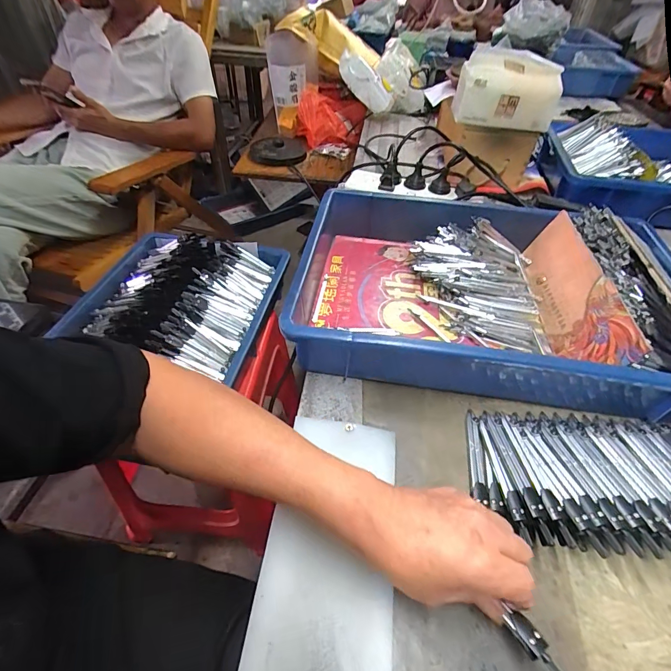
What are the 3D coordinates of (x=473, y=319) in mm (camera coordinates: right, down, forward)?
(161, -19, 445)

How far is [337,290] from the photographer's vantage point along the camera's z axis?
488 mm

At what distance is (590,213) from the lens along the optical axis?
1.535 feet

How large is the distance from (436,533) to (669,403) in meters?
0.272

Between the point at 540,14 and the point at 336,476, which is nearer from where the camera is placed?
the point at 336,476

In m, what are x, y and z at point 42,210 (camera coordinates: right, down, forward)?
(-0.670, -0.286, 0.874)

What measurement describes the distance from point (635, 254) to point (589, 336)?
100 mm

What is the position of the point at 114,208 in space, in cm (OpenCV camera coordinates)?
(-59.6, -34.2, 102.8)

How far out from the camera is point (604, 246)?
1.401 feet

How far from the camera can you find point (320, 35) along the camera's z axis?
3.102ft

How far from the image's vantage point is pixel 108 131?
95.9 centimetres

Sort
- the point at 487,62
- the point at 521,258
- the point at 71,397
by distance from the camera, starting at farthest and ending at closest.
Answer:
1. the point at 487,62
2. the point at 521,258
3. the point at 71,397

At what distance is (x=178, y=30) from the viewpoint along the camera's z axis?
2.922 ft

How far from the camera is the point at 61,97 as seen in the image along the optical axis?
2.975 feet

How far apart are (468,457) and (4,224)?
1007mm

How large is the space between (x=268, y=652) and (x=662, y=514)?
0.298 m

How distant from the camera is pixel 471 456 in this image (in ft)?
1.123

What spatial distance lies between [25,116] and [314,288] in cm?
105.5

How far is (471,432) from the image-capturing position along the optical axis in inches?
14.10

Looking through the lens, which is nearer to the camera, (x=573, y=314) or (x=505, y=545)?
(x=505, y=545)

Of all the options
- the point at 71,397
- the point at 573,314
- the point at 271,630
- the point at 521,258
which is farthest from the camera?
the point at 521,258

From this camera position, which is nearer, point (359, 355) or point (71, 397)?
point (71, 397)

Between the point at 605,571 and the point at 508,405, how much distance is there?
0.483 feet
